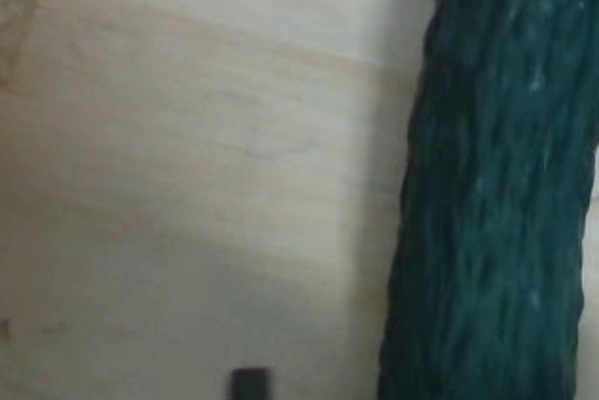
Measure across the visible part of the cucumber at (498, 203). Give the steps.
True size ≈ 3.4 cm
Endpoints: (402, 191), (586, 215)
Apparent size = √((586 - 402)² + (215 - 191)²) = 186 px
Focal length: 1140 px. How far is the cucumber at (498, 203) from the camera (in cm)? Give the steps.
Depth = focal length · true size / apparent size = 1140 · 3.4 / 186 = 20.8 cm
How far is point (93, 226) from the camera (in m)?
0.230
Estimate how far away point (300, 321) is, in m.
0.231
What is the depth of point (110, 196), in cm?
23.0
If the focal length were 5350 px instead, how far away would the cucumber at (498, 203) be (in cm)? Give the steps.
Depth = focal length · true size / apparent size = 5350 · 3.4 / 186 = 97.8 cm
